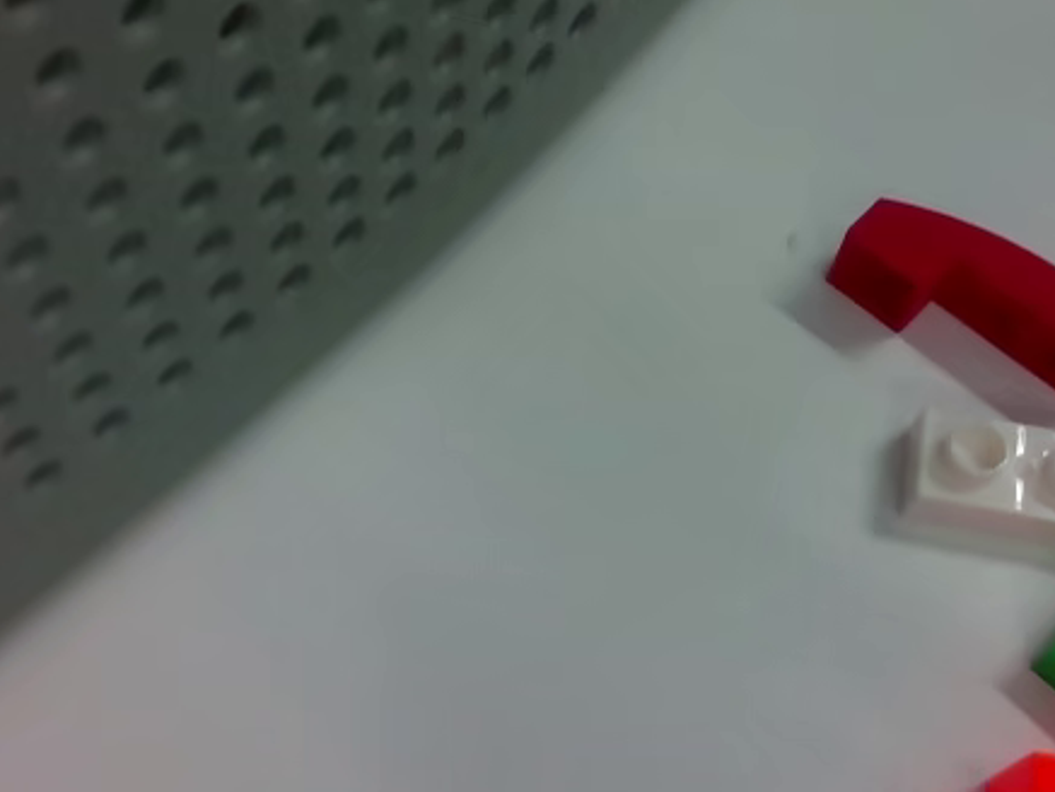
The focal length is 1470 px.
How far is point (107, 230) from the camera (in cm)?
15.9
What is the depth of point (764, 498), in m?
0.232
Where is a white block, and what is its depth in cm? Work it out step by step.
Pixel: (986, 476)
Opposite edges: (1009, 539), (1023, 425)
Size in the image = √((1023 - 1009)² + (539 - 425)²) = 115 px
Actual size ≈ 1.8 cm
Depth = focal length × actual size / size in the image = 1470 × 1.8 / 115 = 23.0 cm
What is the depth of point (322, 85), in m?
0.173
